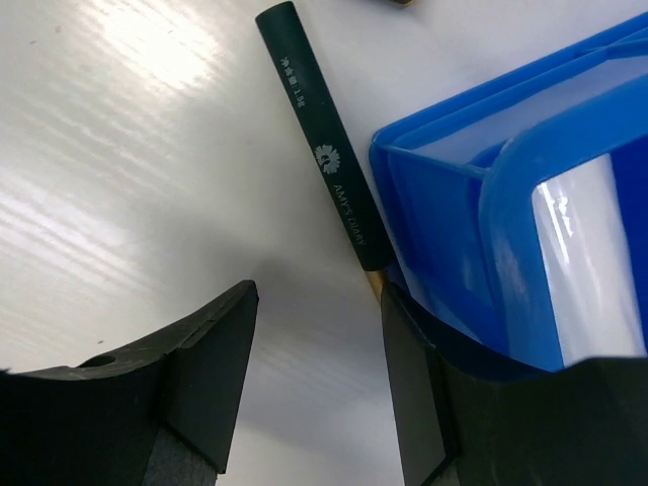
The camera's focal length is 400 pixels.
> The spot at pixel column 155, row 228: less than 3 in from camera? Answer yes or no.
no
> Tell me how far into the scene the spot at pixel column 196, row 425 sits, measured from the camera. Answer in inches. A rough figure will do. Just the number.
3
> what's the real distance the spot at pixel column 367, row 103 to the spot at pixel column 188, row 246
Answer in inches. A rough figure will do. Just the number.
3
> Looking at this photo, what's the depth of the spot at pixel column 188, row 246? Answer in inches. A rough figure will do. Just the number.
6
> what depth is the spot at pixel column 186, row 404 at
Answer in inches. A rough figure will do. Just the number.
3
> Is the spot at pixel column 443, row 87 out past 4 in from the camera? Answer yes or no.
yes
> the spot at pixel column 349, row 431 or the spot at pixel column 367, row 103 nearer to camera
spot at pixel column 367, row 103
